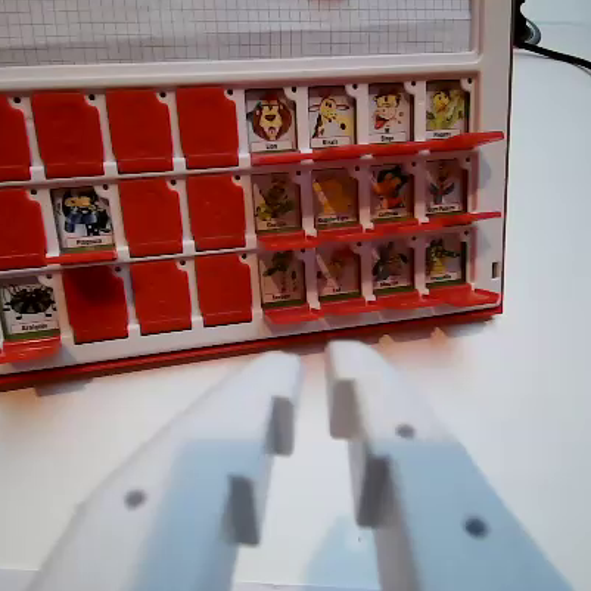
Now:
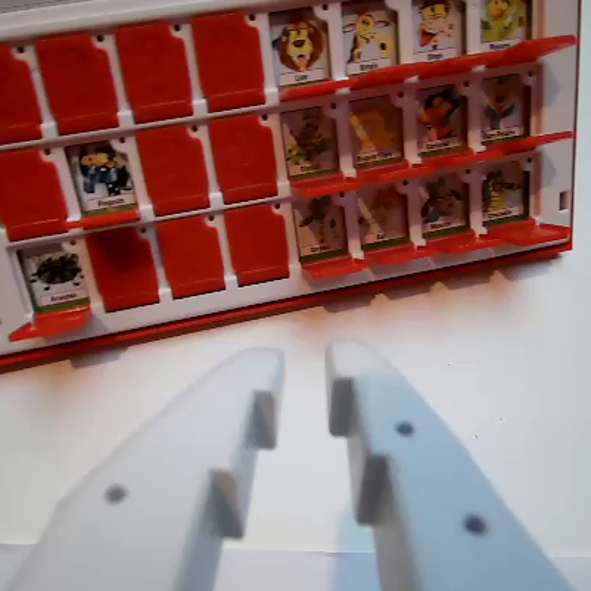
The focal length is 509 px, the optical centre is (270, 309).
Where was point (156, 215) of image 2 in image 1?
[132, 257]
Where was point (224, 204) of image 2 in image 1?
[196, 251]
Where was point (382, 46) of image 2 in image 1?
[342, 126]
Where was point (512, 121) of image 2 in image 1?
[452, 198]
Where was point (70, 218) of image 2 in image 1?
[49, 254]
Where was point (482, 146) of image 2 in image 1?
[426, 218]
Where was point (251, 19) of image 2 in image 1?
[229, 93]
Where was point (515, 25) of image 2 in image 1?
[455, 118]
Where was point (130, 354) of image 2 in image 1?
[95, 385]
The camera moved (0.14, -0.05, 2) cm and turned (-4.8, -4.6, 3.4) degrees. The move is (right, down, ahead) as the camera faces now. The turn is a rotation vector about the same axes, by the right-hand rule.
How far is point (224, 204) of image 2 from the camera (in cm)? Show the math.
Match in image 1: (196, 251)
Lens distortion: small
With the camera's turn undone = (196, 251) rotated by (4.8, 4.6, -3.4) degrees = (232, 211)
Shift in x = 232 - 224 = 8 px, too small to triangulate
Depth: about 23.1 cm
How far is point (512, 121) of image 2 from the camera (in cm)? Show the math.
Match in image 1: (452, 198)
Lens distortion: small
With the camera's turn undone = (452, 198) rotated by (4.8, 4.6, -3.4) degrees = (496, 135)
Shift in x = 496 - 512 = -16 px
Pixels from centre = 496 - 270 = 226 px
Depth = (focal length * move right - pixels from centre * move ahead) / shift = (509 * 0.14 - 226 * 2) / (-16) = (71.26 - 452) / (-16) = -380.74 / (-16) = 23.8 cm
